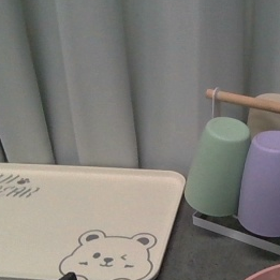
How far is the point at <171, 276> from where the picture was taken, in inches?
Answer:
approximately 20.1 inches
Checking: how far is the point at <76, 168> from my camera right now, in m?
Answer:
approximately 0.765 meters
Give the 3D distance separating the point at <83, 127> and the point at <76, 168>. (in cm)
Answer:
approximately 8.7 centimeters
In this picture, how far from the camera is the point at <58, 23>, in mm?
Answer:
approximately 635 millimeters
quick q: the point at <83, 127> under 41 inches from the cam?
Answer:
yes
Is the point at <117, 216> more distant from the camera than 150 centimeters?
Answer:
no
